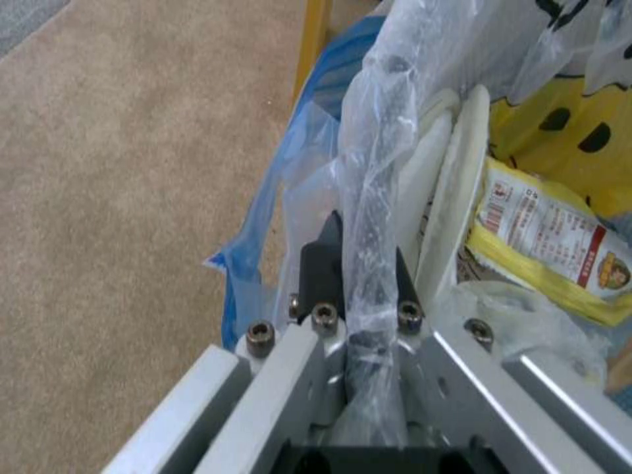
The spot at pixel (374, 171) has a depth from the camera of ten centimetres.
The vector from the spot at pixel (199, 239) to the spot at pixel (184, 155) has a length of fifteen centimetres.
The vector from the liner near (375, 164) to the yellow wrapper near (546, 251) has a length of thirteen centimetres.
